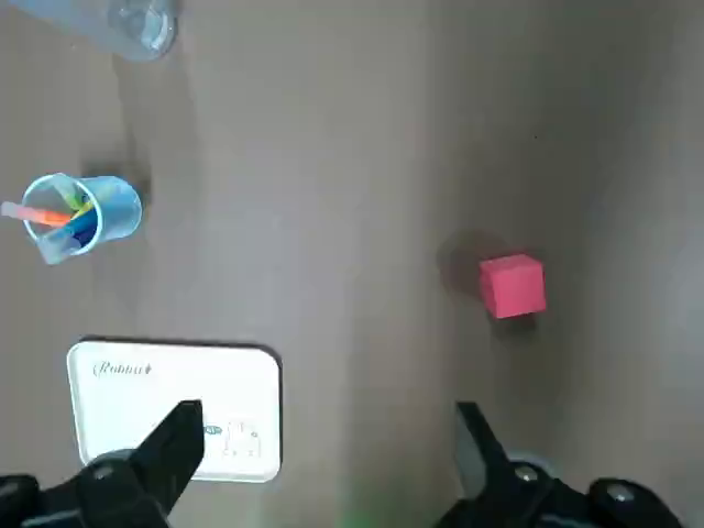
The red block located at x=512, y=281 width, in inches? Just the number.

3.2

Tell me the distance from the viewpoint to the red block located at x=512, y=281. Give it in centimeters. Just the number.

51.5

